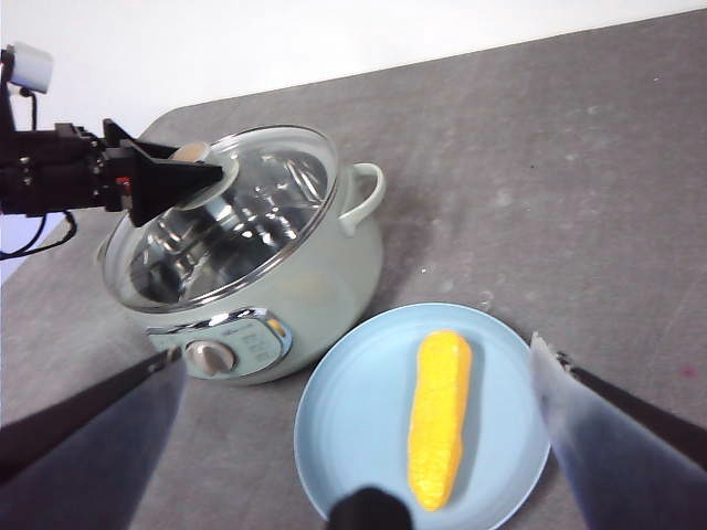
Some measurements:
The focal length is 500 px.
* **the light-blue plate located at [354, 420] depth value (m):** 0.411
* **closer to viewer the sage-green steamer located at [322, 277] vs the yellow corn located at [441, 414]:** yellow corn
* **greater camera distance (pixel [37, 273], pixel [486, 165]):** pixel [37, 273]
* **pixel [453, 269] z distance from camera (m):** 0.490
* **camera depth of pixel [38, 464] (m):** 0.076
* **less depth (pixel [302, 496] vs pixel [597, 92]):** pixel [302, 496]
